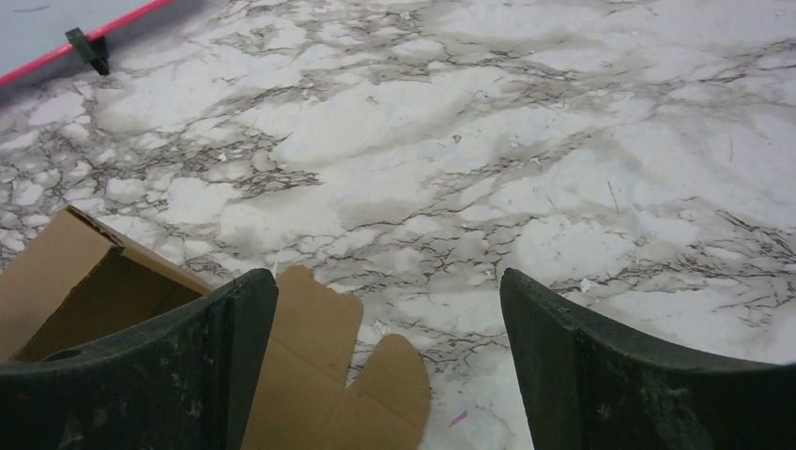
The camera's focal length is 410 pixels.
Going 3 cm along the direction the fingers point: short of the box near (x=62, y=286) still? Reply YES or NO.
NO
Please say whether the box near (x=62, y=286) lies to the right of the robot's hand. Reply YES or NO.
NO
